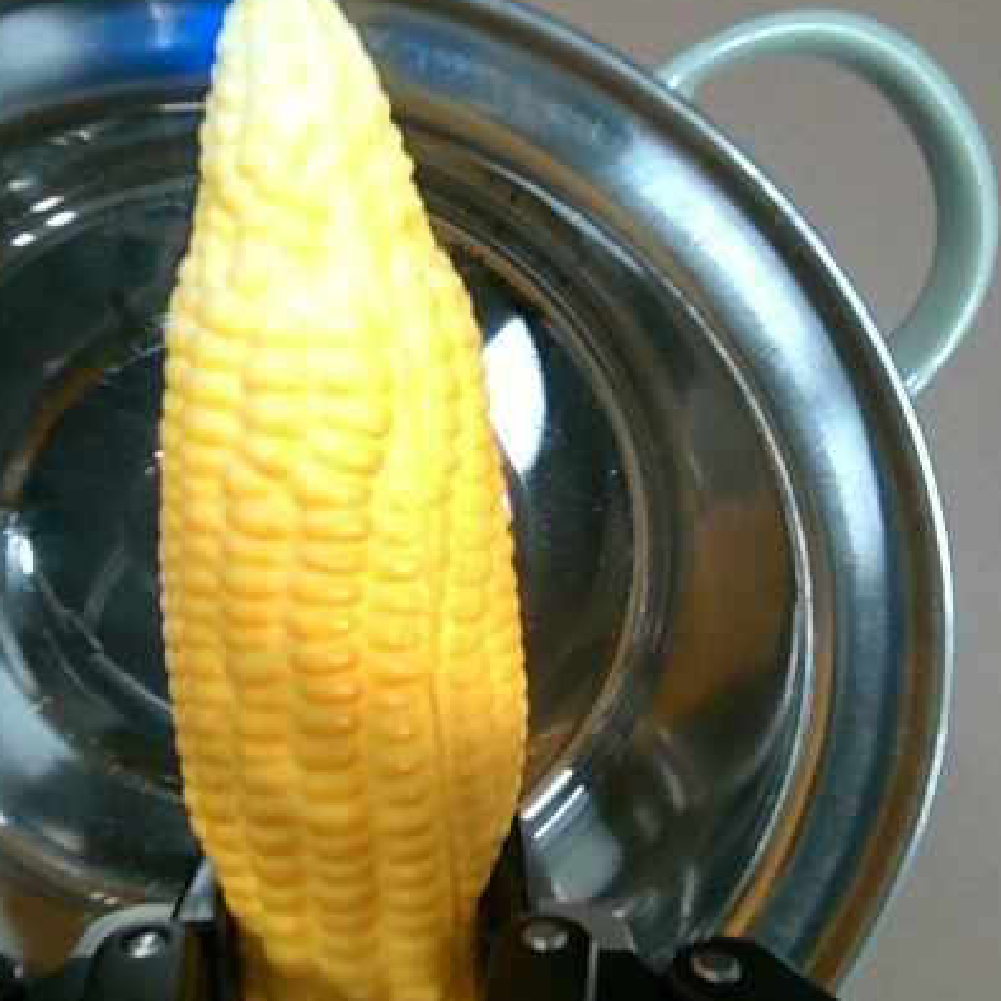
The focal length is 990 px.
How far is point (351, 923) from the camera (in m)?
0.12
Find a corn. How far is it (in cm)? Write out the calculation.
Pixel: (341, 595)
Opposite edges: (157, 549), (509, 517)
Apparent span = √((509 − 157)² + (549 − 517)²) = 353 px
True span ≈ 4.2 cm
Distance = focal length × true span ÷ apparent span = 990 × 4.2 ÷ 353 = 11.8 cm
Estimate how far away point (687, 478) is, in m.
0.21
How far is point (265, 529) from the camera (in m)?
0.11
